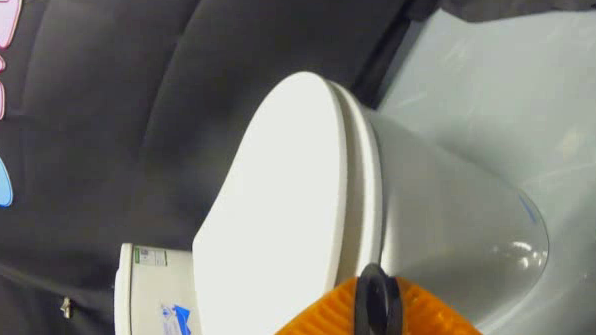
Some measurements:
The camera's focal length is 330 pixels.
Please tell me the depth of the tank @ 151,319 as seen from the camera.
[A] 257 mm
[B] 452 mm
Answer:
B
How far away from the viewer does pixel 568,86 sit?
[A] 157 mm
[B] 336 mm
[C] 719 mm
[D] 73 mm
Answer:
B
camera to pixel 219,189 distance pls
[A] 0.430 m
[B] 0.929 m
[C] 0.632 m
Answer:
B
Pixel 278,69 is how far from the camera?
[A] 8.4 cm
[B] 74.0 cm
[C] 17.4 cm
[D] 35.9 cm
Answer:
B
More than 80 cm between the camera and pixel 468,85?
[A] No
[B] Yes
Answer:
A
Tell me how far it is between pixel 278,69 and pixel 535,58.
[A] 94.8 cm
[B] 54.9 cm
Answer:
B
